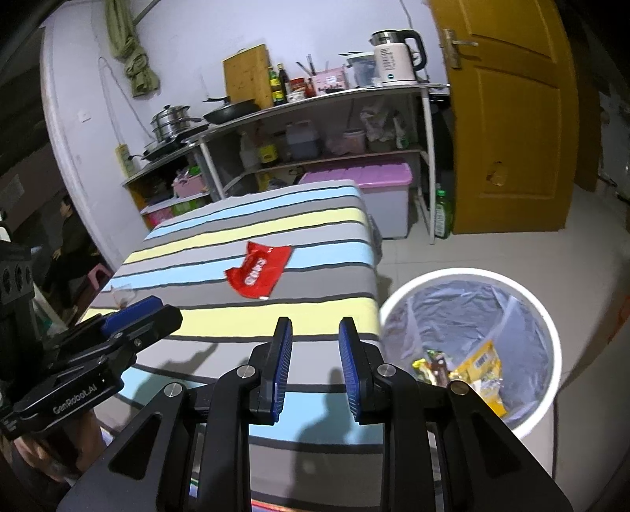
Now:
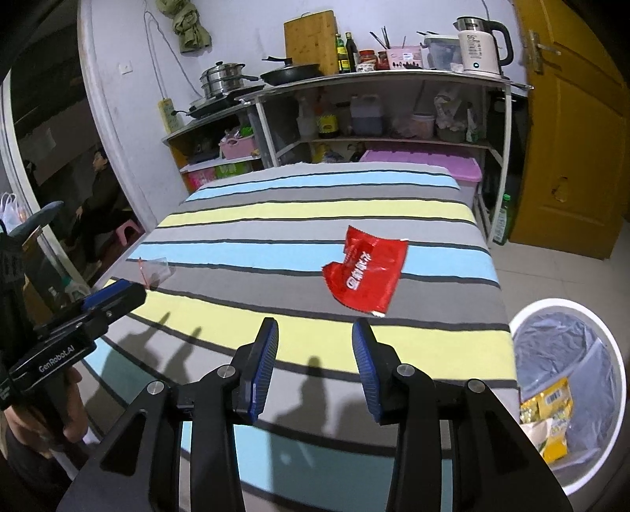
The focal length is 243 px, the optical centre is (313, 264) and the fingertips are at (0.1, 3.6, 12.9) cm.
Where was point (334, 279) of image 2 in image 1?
[235, 279]
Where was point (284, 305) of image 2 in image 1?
[207, 302]
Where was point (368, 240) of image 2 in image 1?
[264, 249]
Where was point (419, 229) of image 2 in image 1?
[308, 235]
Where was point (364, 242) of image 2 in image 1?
[261, 251]
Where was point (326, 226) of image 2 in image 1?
[241, 245]
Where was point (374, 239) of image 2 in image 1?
[268, 248]
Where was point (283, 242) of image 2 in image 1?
[211, 261]
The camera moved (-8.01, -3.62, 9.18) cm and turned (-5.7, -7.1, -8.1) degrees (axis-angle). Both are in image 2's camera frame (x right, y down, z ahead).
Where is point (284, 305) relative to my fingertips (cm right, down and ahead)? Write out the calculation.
Same point in image 1: (207, 302)
Lens distortion: too large to triangulate
Depth ≈ 22.6 cm
Right of the camera = (x - centre x) * depth / focal length = (284 - 313) * 22.6 / 243 = -2.7 cm
Down from the camera = (y - centre y) * depth / focal length = (305 - 264) * 22.6 / 243 = 3.8 cm
Offset = (right, down, depth) - fingertips = (-2.7, 3.8, 22.6) - (0.1, 3.6, 12.9) = (-2.8, 0.2, 9.7) cm
Would the fingertips close on that exact spot? no
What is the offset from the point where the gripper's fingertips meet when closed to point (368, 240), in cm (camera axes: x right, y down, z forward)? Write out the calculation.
Same point in image 1: (264, 249)
Lens distortion: small
Without the rotation = (264, 249) rotated by (5.7, 7.1, 8.1) degrees = (299, 220)
Shift in x = 299 - 368 = -69 px
Pixels from centre = 299 - 313 = -14 px
Depth = (focal length * move right - pixels from centre * move ahead) / shift = (243 * (-8.01) - (-14) * 9.18) / (-69) = (-1946.43 - (-128.52)) / (-69) = -1817.91 / (-69) = 26.3 cm
Right of the camera ≈ 6.1 cm
Down from the camera ≈ -2.7 cm
Offset = (right, down, depth) - fingertips = (6.1, -2.7, 26.3) - (0.1, 3.6, 12.9) = (6.0, -6.3, 13.4) cm
Would the fingertips close on that exact spot? no
